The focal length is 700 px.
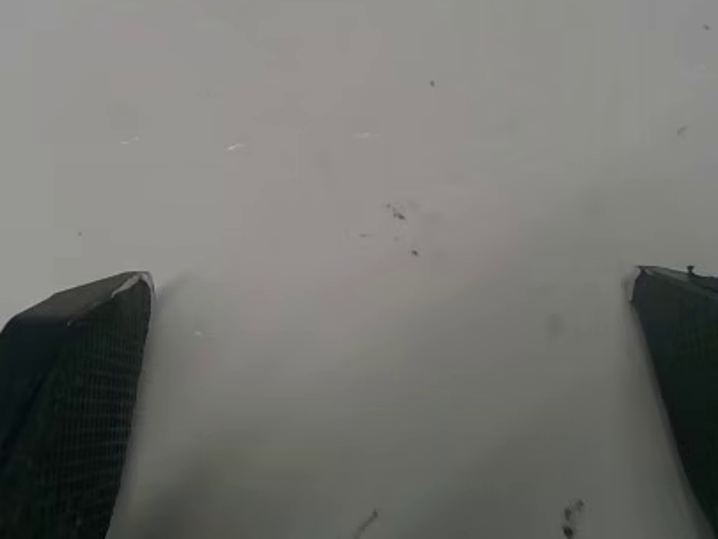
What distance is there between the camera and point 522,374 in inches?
3.85

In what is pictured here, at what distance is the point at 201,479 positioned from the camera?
0.298 ft

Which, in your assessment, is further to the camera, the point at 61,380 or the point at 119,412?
the point at 119,412

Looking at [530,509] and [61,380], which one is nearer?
[61,380]

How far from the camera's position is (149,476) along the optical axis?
0.299ft

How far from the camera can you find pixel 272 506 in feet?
0.293

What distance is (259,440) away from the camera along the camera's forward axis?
0.307 feet

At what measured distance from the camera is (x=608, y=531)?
3.44 inches

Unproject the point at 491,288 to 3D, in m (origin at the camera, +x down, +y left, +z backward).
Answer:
(0.003, -0.020, -0.105)

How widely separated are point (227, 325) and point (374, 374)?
23mm

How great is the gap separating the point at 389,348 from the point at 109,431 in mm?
39

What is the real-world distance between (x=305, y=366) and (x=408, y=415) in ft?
0.052

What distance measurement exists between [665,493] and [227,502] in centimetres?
5.5

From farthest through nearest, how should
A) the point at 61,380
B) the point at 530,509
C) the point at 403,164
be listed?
1. the point at 403,164
2. the point at 530,509
3. the point at 61,380

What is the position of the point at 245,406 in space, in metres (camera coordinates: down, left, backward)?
(0.019, 0.016, -0.096)

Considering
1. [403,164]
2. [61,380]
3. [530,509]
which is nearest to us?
[61,380]

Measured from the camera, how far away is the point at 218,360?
100 mm

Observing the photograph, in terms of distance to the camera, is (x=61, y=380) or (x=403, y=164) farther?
(x=403, y=164)

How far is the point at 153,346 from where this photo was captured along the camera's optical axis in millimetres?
101

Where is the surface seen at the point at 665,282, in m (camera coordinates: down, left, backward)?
(0.002, -0.041, -0.096)

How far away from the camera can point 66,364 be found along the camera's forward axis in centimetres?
7.1

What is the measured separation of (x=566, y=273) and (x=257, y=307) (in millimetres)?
46

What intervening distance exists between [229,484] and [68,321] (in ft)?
0.104
